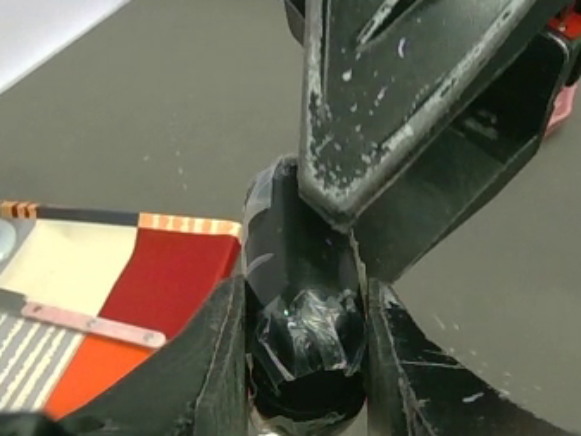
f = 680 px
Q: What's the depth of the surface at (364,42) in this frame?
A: I'd say 13.5 cm.
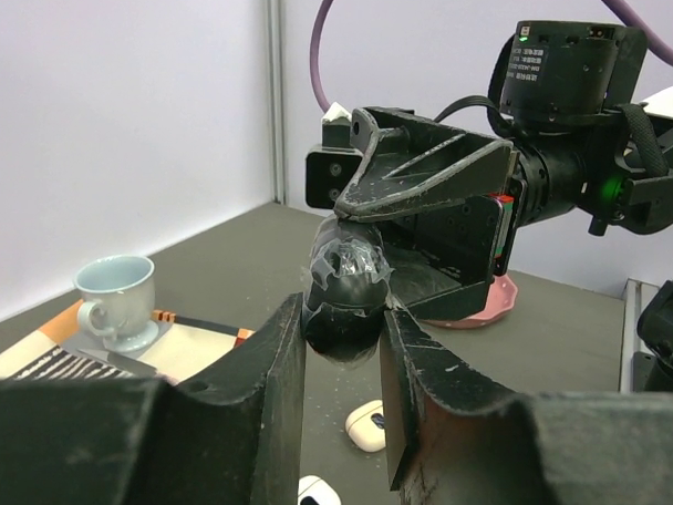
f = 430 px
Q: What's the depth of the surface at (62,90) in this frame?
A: I'd say 59.0 cm.
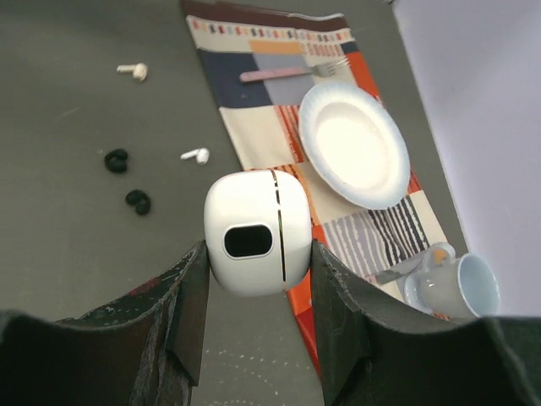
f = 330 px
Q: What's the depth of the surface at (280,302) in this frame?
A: I'd say 38.8 cm.
